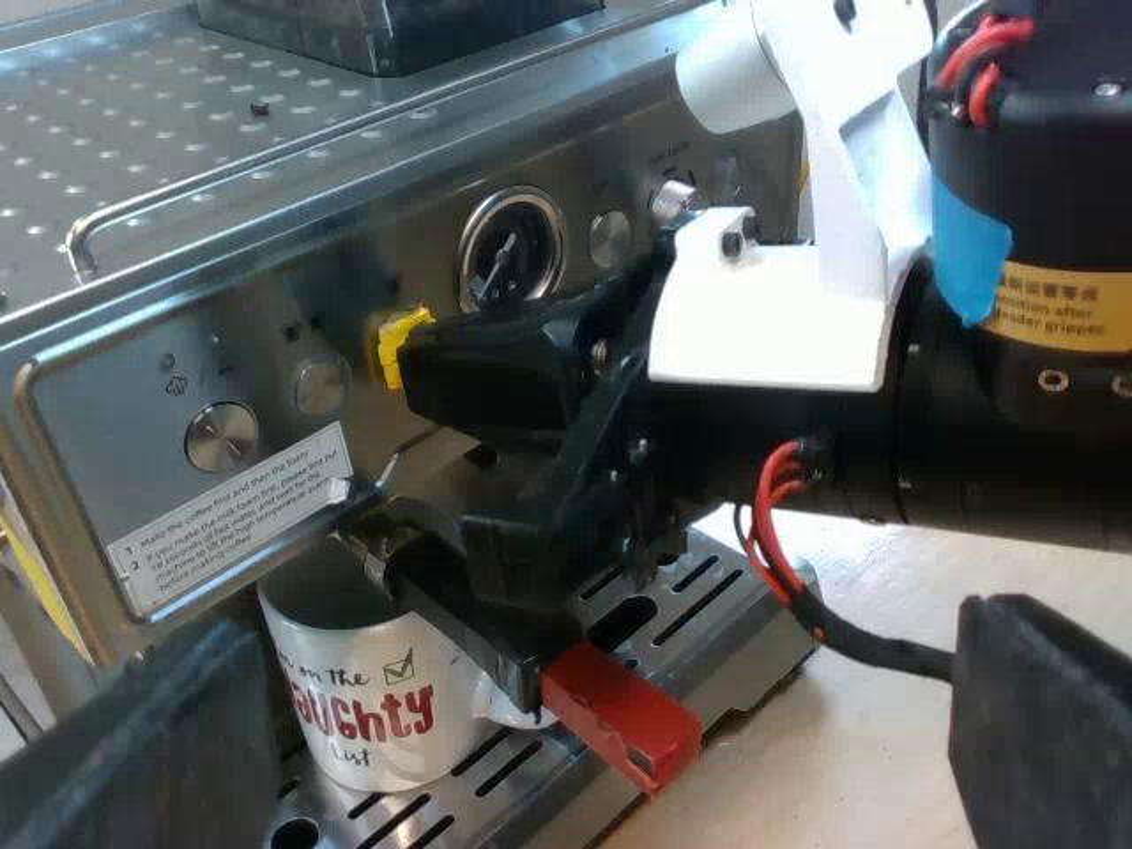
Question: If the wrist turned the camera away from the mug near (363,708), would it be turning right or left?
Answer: right

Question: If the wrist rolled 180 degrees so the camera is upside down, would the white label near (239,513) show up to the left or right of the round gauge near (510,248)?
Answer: right

